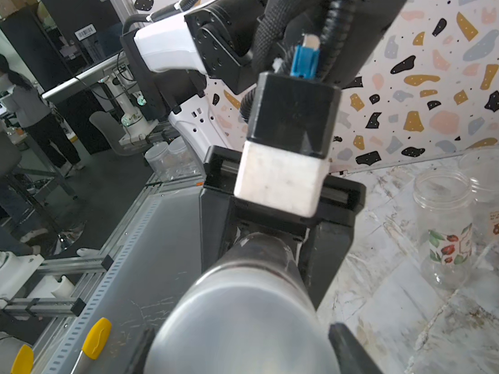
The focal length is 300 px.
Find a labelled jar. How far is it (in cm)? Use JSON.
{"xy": [443, 193], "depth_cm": 37.9}
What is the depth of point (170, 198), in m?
0.939
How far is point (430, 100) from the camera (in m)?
0.661
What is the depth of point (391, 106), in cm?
68.8
